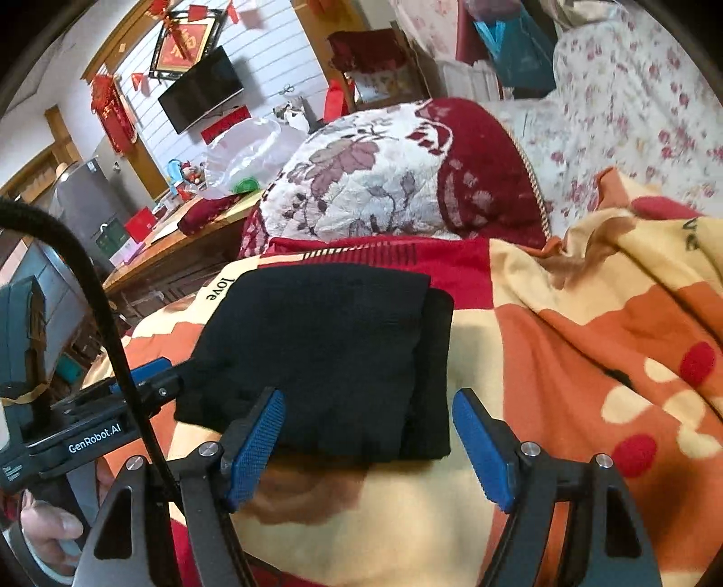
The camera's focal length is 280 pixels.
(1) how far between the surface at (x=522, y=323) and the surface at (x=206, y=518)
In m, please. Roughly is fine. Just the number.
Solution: 0.25
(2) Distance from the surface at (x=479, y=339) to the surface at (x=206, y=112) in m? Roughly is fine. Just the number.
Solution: 2.30
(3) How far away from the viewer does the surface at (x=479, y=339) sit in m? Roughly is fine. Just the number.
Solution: 0.21
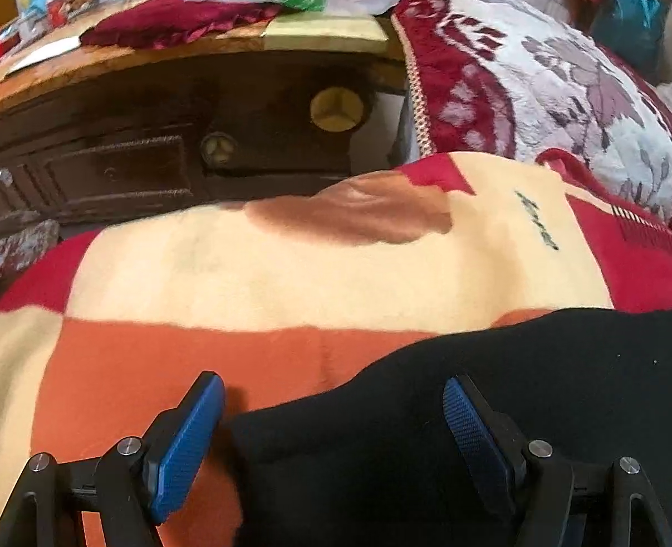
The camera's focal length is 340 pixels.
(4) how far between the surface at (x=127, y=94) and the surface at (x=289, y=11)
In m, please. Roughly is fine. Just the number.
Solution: 0.28
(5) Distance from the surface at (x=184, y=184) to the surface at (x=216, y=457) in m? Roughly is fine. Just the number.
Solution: 0.57
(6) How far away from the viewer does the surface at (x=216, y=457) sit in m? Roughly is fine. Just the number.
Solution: 0.11
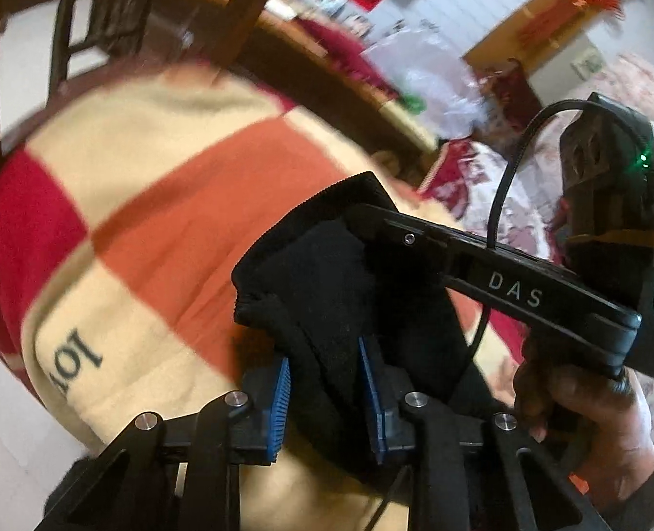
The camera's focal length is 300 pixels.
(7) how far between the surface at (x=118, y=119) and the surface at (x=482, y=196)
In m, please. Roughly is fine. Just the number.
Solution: 0.59
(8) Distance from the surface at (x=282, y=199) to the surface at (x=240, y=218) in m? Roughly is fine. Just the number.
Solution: 0.05
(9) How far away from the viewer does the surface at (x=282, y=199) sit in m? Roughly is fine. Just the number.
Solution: 0.25
